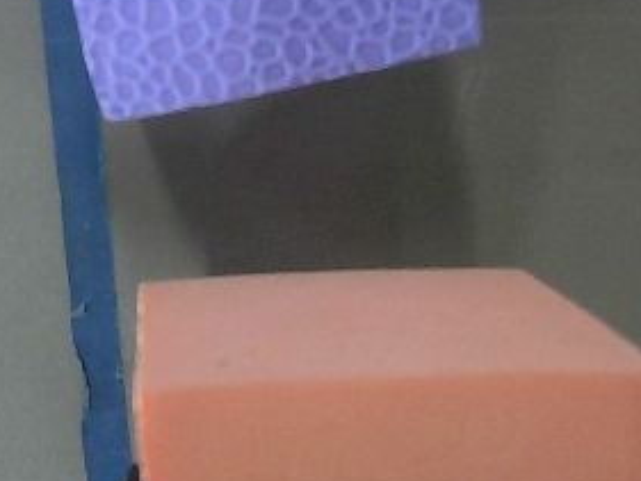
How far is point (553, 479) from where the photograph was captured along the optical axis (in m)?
0.125

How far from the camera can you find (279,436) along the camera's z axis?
0.121 m

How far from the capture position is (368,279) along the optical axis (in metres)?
0.173

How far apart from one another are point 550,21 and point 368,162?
48 millimetres

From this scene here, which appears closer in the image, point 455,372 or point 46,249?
point 455,372

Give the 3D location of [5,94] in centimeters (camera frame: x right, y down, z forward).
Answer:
(-6.5, -3.0, 22.0)

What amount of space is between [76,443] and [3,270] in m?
0.043

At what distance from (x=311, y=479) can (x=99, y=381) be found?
123 mm

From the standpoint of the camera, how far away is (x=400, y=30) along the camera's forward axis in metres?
0.157

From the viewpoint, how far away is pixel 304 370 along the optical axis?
124 mm

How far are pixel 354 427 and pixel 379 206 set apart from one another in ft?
0.374

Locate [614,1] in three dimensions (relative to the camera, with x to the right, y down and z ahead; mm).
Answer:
(62, -50, 226)

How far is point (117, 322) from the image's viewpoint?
0.233 meters

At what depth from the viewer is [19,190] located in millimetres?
224

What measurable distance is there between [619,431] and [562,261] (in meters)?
0.115

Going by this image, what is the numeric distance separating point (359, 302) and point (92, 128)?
9.3 centimetres

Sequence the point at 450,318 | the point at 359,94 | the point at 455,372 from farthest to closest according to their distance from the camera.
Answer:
the point at 359,94 → the point at 450,318 → the point at 455,372

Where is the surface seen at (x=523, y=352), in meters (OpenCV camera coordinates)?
(0.025, 0.014, 0.132)

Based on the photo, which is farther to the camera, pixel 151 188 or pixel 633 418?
pixel 151 188

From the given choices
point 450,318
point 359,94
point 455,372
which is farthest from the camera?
point 359,94

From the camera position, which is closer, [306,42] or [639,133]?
[306,42]

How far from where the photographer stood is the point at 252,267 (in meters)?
0.233

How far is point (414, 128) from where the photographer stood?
0.750 feet
